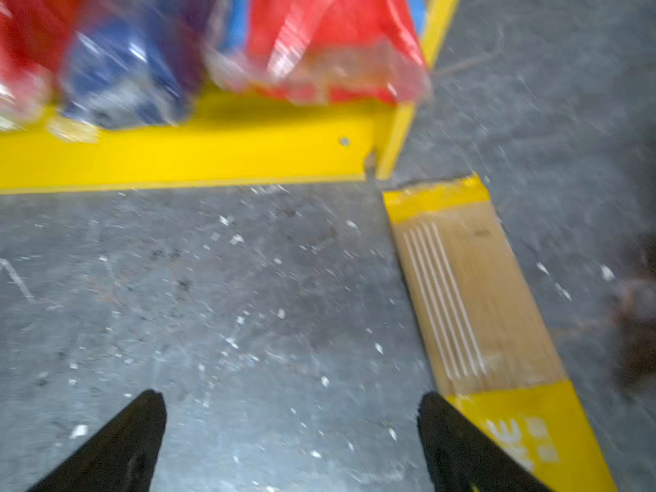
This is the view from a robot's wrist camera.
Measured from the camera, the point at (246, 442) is 8 in away.
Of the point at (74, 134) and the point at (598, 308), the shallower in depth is the point at (74, 134).
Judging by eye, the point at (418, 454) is 8 in from the camera.
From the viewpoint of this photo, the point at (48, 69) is 4 in away.
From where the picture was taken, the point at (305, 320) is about 9 in away.
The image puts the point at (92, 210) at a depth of 10 in.
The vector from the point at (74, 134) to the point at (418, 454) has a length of 11 in.
